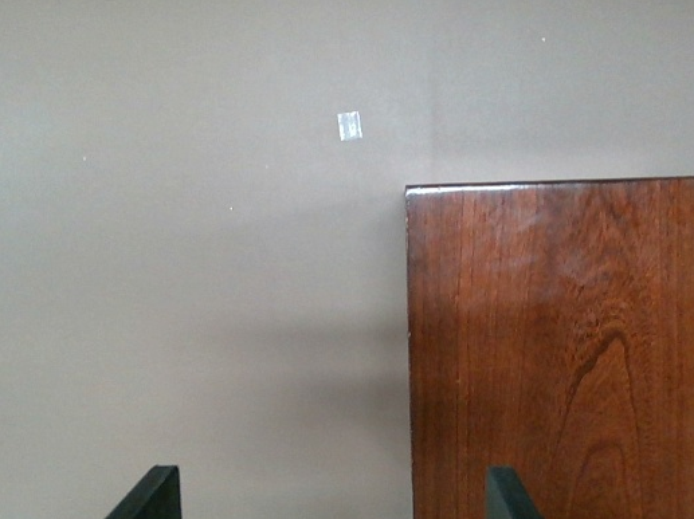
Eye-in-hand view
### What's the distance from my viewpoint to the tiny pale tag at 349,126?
approximately 23.2 in

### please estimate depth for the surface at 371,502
approximately 25.0 in

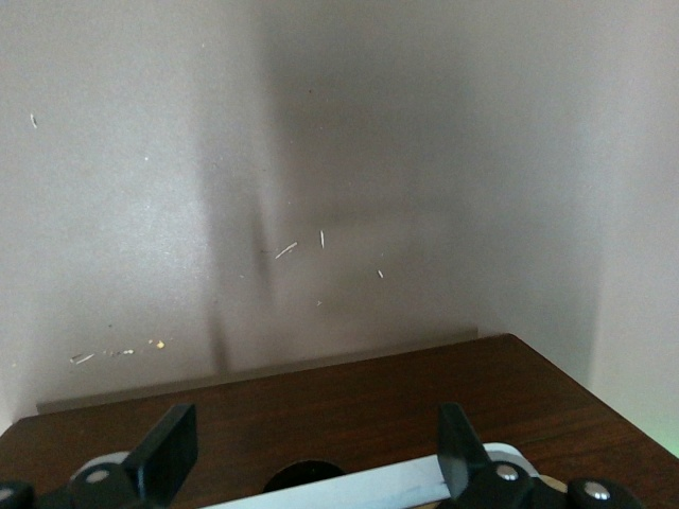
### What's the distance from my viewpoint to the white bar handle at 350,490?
approximately 6.2 in

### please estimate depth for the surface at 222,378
approximately 10.9 in

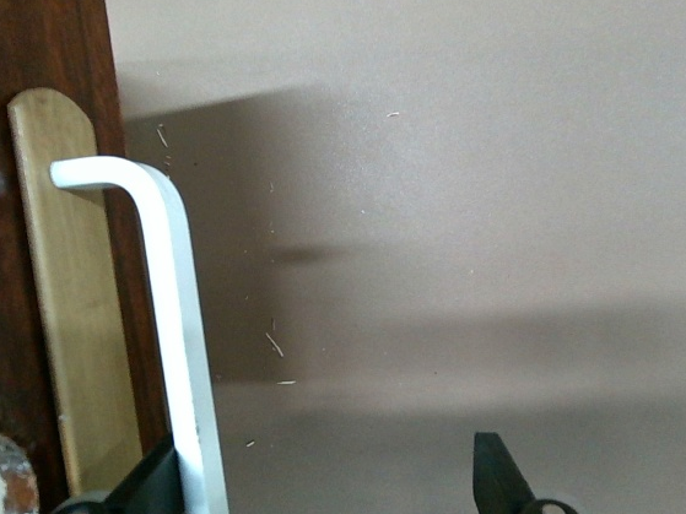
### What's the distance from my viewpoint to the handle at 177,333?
approximately 5.1 in

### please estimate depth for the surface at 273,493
approximately 11.6 in

